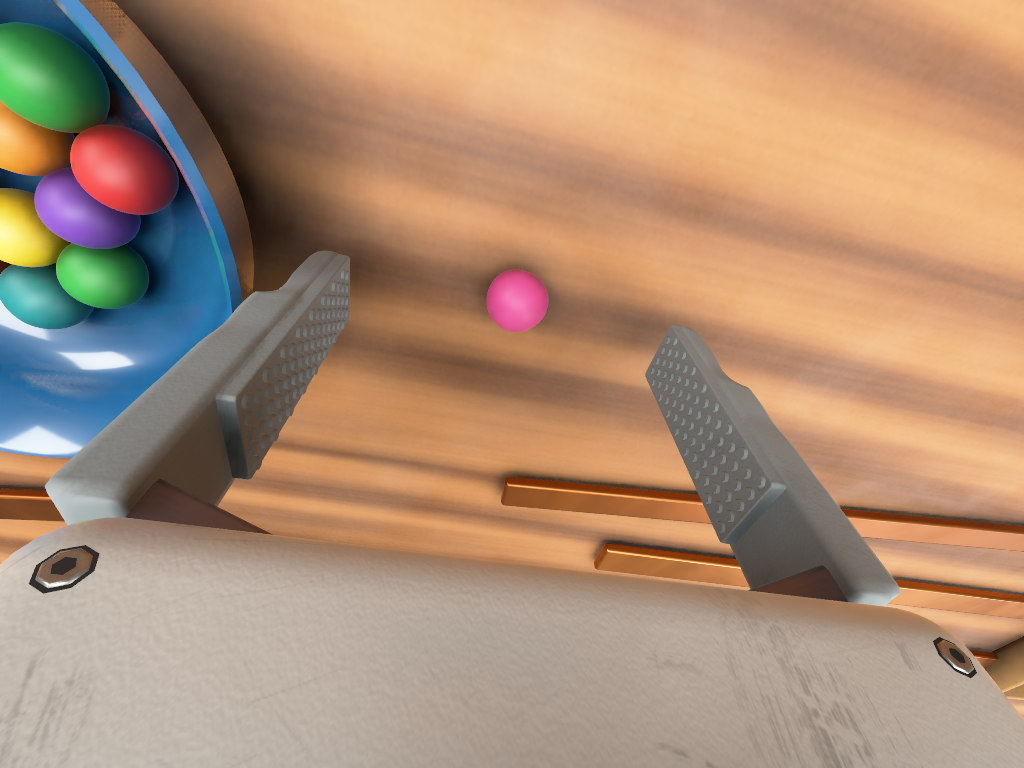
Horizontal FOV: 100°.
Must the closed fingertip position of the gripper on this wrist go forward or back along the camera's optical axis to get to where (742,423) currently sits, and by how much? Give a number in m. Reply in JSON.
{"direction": "back", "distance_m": 0.038}

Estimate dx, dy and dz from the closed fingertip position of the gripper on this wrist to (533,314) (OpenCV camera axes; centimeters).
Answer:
(0.7, -0.2, 0.1)

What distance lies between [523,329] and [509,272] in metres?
0.020

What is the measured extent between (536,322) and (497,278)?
20 millimetres

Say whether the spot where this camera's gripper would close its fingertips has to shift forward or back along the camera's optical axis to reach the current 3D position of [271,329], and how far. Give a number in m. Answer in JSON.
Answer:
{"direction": "back", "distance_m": 0.052}

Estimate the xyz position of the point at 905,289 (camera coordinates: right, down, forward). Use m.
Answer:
(0.149, -0.036, 0.163)

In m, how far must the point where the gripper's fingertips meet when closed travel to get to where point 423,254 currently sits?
0.041

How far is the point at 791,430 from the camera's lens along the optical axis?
8.12 inches

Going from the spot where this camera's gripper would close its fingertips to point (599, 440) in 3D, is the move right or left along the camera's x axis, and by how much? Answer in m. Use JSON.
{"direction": "right", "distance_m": 0.042}

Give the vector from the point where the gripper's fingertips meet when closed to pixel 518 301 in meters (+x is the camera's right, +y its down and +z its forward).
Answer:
(0.002, -0.006, -0.003)

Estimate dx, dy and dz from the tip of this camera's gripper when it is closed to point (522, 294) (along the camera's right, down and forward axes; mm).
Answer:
(4, -8, -3)

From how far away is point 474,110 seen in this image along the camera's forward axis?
12.7 cm

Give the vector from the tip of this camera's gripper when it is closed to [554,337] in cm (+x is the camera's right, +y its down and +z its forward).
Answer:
(1.7, 0.2, 2.9)

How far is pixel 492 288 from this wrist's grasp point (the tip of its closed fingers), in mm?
13

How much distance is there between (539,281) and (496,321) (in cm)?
2.0

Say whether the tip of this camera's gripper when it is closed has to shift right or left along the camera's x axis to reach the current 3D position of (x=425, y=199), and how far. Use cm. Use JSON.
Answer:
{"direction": "left", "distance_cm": 2.8}

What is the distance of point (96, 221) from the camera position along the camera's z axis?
0.393 ft

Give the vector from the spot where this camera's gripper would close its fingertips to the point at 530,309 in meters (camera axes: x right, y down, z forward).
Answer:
(0.006, -0.004, -0.001)

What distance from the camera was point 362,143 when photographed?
13.2cm

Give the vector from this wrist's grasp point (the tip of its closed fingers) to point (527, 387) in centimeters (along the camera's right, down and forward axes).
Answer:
(0.7, 2.2, 4.4)
